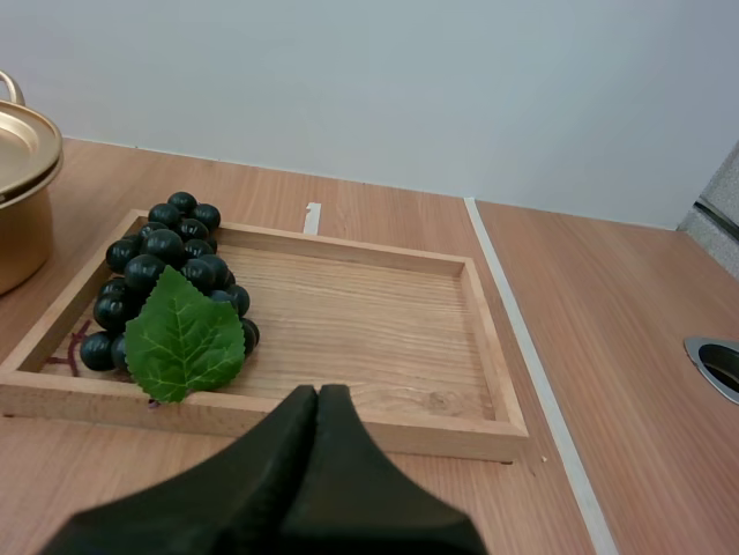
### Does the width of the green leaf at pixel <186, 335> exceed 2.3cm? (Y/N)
Y.

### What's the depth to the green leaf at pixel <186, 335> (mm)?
About 210mm from the camera.

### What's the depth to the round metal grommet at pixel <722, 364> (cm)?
Looks like 34.5cm.

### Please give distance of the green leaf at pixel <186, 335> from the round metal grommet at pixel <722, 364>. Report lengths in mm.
That's roughly 386mm.

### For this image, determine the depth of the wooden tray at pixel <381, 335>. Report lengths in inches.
Approximately 11.6in.

